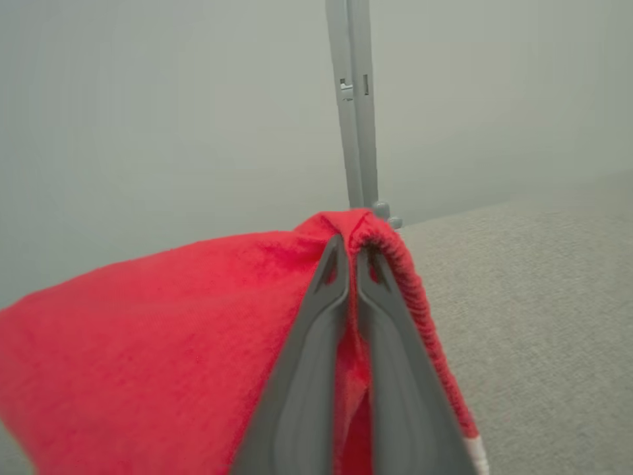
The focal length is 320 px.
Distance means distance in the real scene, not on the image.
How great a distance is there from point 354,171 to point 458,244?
33.7 centimetres

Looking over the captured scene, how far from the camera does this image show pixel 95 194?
22.27 inches

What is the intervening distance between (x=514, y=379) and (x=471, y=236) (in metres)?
0.190

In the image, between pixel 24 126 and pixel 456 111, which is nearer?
pixel 24 126

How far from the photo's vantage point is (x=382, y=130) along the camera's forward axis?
620 mm

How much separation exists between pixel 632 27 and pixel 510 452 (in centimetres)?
91.0

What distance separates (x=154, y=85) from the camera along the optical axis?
1.634 feet

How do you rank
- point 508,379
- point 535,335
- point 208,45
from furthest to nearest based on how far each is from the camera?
point 208,45 → point 535,335 → point 508,379

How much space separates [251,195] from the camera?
0.622 meters

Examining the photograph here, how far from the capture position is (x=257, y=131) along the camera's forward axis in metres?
0.564

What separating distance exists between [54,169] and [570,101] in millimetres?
1018

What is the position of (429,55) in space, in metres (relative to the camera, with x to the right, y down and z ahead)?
(0.206, -0.333, 0.560)

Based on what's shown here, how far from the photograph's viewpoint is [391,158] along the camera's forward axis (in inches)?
25.81

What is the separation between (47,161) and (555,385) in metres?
0.705

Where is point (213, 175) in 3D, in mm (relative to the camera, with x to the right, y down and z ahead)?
(-184, -111, 588)

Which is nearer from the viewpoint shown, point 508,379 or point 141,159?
point 508,379

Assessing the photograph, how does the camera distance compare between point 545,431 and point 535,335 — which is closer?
point 545,431

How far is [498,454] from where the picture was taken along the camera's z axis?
0.572ft

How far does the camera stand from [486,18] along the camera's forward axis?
0.542 meters

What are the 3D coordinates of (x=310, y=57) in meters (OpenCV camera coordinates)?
(-0.010, -0.296, 0.519)

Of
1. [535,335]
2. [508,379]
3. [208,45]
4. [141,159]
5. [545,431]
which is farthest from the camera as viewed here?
[141,159]

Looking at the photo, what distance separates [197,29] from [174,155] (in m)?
0.200

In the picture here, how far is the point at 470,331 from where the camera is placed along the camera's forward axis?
244 mm
